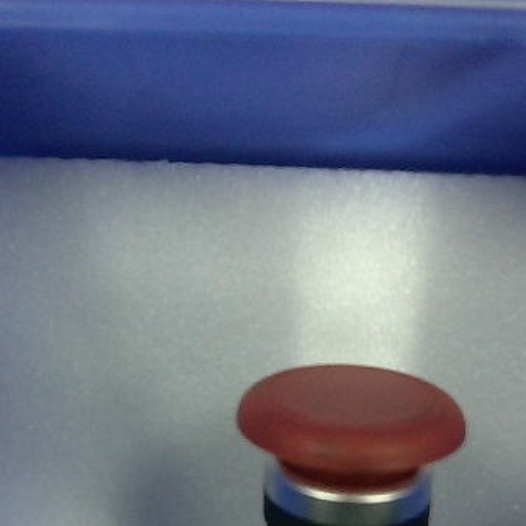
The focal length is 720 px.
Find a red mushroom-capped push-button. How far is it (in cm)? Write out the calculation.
Pixel: (347, 428)
Edges: (238, 418), (462, 438)
Apparent size = √((462 − 238)² + (438 − 418)²) = 225 px
Real size ≈ 4.0 cm
Depth = focal length × real size / apparent size = 720 × 4.0 / 225 = 12.8 cm
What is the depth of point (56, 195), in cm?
14.9
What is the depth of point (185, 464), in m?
0.163
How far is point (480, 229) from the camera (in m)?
0.150
